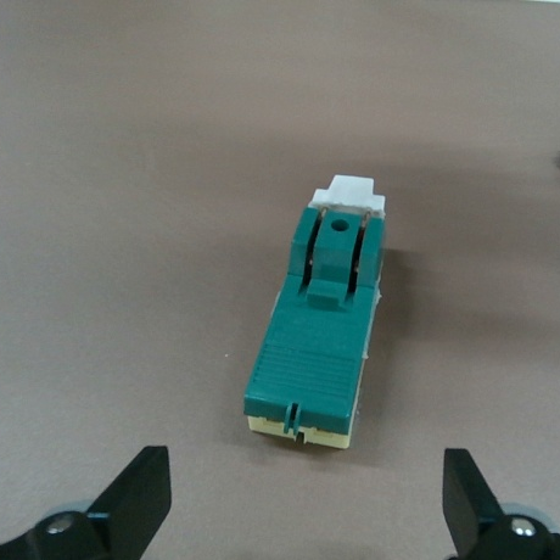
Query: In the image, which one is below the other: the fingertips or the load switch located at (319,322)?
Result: The fingertips
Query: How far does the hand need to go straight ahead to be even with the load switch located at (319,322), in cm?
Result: ~4.6 centimetres
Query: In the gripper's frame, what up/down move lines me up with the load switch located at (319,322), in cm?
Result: Up: 4.8 centimetres
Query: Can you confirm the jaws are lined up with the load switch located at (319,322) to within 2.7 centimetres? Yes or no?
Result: No
